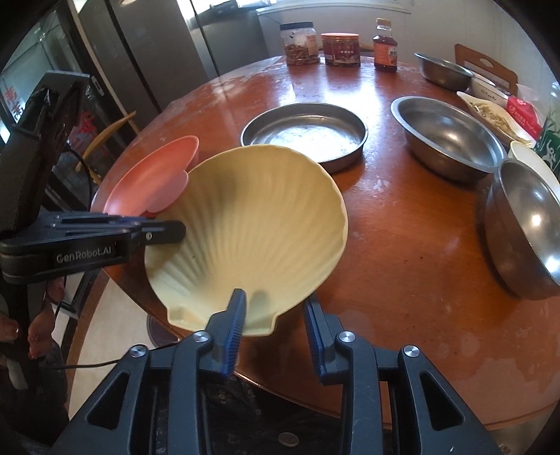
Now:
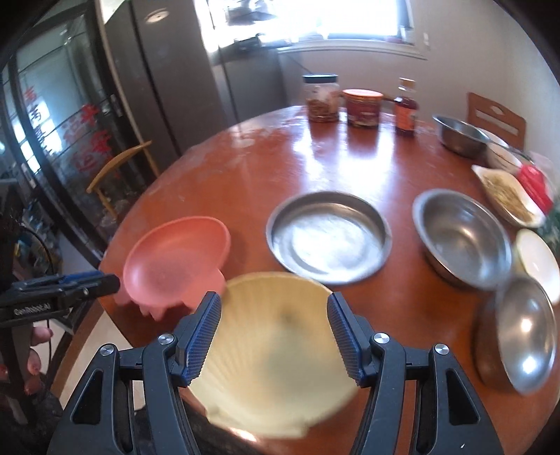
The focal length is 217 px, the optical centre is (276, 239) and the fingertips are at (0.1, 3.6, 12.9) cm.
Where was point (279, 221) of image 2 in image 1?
[254, 132]
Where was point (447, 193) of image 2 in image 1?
[426, 99]
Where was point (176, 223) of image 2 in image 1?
[154, 153]
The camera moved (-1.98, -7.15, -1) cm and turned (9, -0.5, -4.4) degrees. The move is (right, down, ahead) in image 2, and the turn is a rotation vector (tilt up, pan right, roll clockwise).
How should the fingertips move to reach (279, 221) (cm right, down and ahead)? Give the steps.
In image 1: (254, 132)
Lens distortion: too large to triangulate
Depth ≈ 26.8 cm
Right of the camera = (x − centre x) × depth / focal length = (279 − 276) × 26.8 / 217 = 0.4 cm
Down from the camera = (y − centre y) × depth / focal length = (221 − 239) × 26.8 / 217 = -2.2 cm
Offset = (right, down, depth) − fingertips = (0.4, -2.2, 26.8) − (0.1, 3.6, 12.9) = (0.3, -5.8, 13.9) cm
Would closing now pinch that exact spot? no
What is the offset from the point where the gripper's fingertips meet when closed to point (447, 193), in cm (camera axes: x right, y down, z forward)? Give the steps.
In image 1: (426, 99)
Lens distortion: too large to triangulate
Depth ≈ 21.5 cm
Right of the camera ≈ 22.6 cm
Down from the camera ≈ -6.1 cm
Offset = (right, down, depth) − fingertips = (22.6, -6.1, 21.5) − (0.1, 3.6, 12.9) = (22.5, -9.7, 8.6) cm
Would closing now pinch that exact spot? no
